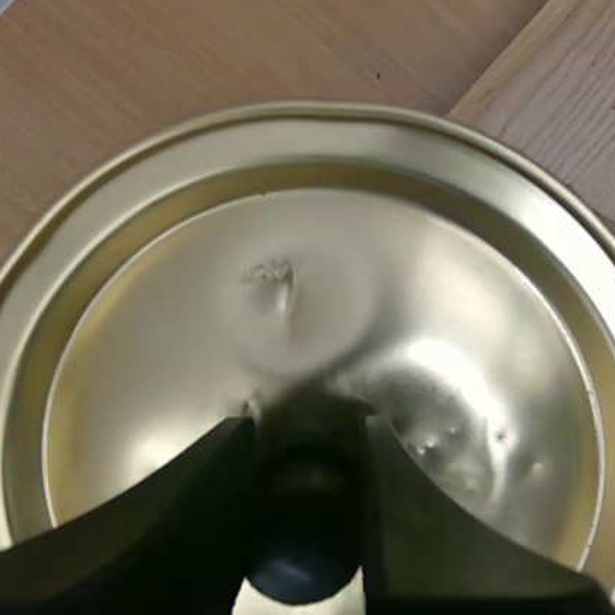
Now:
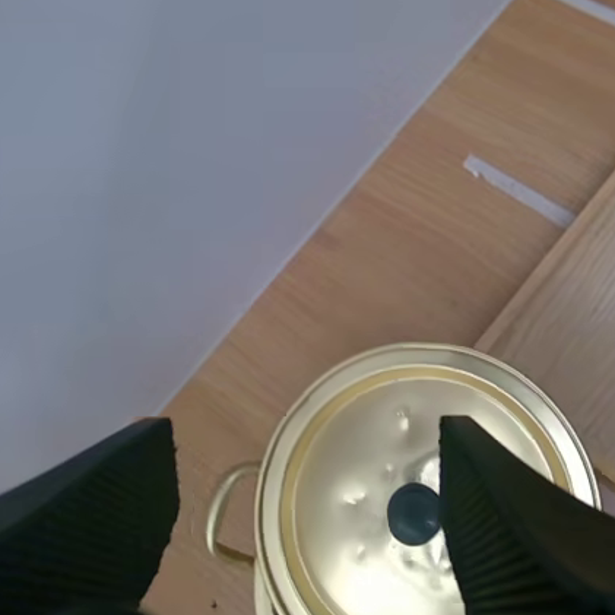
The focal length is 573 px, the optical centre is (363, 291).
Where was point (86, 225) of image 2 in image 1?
out of view
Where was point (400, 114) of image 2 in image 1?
out of view
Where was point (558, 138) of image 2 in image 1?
out of view
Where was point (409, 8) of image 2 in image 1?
out of view
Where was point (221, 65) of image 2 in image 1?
out of view
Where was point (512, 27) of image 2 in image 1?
out of view
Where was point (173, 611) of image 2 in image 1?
out of view
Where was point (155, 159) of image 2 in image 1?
out of view
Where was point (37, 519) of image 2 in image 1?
on the gripper
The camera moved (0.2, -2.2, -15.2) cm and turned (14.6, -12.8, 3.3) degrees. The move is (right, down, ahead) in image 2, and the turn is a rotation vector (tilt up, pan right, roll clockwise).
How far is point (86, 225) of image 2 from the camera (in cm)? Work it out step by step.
Match in image 1: out of view, so can't triangulate
Estimated depth ≈ 26.0 cm
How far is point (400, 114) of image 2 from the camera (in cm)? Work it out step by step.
Match in image 1: out of view, so can't triangulate
Estimated depth ≈ 42.1 cm
